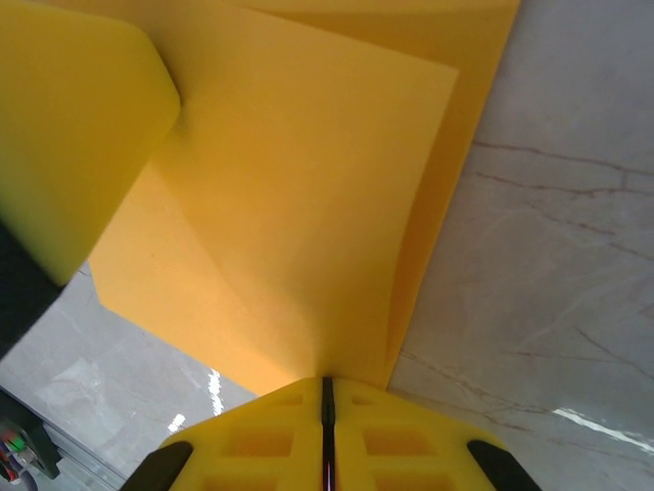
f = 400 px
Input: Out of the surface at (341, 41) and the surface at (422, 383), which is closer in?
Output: It looks like the surface at (341, 41) is nearer.
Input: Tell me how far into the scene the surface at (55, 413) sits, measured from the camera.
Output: Maybe 23.6 cm.
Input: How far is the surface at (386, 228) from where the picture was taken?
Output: I'd estimate 6.4 cm.
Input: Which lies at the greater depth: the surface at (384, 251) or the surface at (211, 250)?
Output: Probably the surface at (211, 250).
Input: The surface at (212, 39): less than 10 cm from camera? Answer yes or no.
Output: Yes
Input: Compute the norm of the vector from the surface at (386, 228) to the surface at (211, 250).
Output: About 4.2 cm apart.
